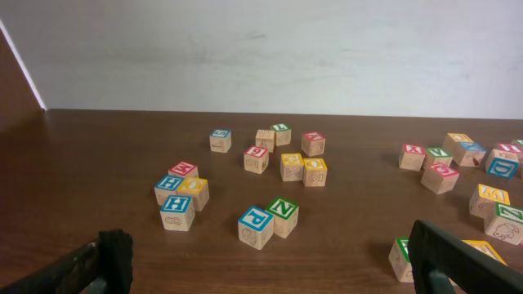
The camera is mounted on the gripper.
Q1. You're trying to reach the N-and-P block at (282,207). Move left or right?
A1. right

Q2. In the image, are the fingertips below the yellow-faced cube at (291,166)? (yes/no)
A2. Yes.

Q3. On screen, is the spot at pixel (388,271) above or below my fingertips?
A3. Below.

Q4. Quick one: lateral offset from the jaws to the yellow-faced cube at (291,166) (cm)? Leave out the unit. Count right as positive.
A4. 4

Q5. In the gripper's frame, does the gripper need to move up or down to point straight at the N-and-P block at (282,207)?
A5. down

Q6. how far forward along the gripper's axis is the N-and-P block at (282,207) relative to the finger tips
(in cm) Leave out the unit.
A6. 18

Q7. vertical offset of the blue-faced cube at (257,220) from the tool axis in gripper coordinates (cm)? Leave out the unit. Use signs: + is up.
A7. -13

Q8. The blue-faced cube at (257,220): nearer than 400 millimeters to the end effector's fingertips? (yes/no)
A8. Yes.

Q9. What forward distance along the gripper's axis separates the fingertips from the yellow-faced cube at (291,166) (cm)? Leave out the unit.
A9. 27

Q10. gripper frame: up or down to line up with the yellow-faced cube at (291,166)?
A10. down

